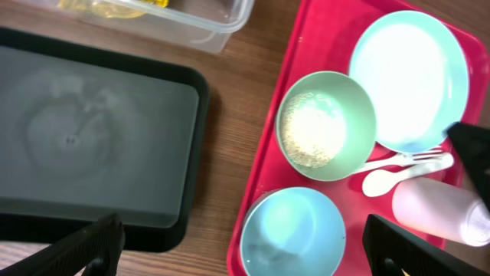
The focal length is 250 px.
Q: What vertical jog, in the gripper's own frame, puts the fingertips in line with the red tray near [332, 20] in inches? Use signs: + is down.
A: -2.7
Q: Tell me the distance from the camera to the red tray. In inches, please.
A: 12.6
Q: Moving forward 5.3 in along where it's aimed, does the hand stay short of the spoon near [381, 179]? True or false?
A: True
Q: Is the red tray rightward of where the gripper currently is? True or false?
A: True
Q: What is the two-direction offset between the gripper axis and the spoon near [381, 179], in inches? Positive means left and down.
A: [-7.2, 4.8]
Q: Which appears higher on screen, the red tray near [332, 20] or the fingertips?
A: The red tray near [332, 20]
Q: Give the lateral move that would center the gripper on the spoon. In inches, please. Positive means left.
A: -7.2
